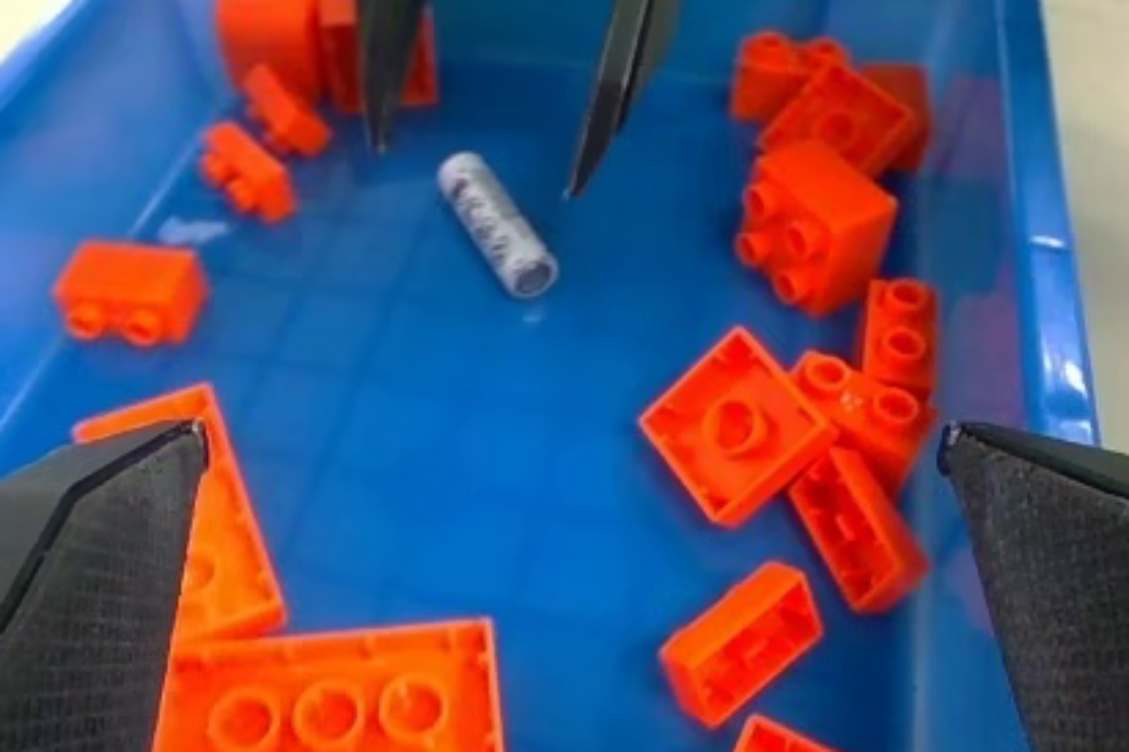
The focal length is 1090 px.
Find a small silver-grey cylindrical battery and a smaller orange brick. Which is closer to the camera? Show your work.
Small silver-grey cylindrical battery: at (517, 256), depth ~ 26.2 cm
Smaller orange brick: at (726, 654), depth ~ 19.6 cm
Compare the depths: 19.6 < 26.2
Answer: smaller orange brick
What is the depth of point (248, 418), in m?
0.247
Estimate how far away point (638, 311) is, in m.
0.263
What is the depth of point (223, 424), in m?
0.246
